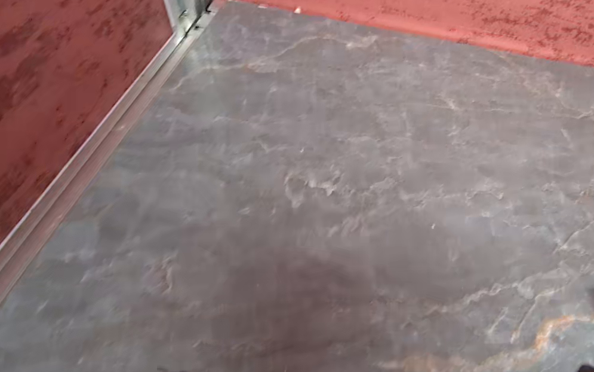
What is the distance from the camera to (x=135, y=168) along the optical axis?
0.31m

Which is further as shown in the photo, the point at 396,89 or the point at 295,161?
the point at 396,89

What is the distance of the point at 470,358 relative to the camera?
0.22 m

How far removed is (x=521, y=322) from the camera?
224 mm

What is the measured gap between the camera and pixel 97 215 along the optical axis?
0.956 feet

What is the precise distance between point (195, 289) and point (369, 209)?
11.6cm

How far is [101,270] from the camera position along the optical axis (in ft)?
0.88

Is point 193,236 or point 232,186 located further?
point 232,186

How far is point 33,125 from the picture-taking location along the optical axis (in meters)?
0.34

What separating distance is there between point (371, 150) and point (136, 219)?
0.17 m

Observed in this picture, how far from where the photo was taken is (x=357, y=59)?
0.37 m

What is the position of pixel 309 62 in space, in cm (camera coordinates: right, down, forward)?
(1.4, -10.8, 37.5)

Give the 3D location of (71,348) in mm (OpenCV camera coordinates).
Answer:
(-112, 78, 245)

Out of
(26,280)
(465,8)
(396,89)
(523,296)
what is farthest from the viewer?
(465,8)

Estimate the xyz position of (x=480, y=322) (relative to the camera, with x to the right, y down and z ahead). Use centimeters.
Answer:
(11.0, 7.7, 22.7)

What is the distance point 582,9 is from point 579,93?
84 millimetres

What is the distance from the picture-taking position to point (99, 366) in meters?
0.24

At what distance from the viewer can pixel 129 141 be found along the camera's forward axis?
1.075 feet

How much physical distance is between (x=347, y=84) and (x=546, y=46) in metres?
0.23

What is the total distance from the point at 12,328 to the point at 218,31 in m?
0.27

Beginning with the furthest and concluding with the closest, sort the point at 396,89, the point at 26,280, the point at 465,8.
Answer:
the point at 465,8 > the point at 396,89 > the point at 26,280

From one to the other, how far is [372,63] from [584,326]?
0.864 feet
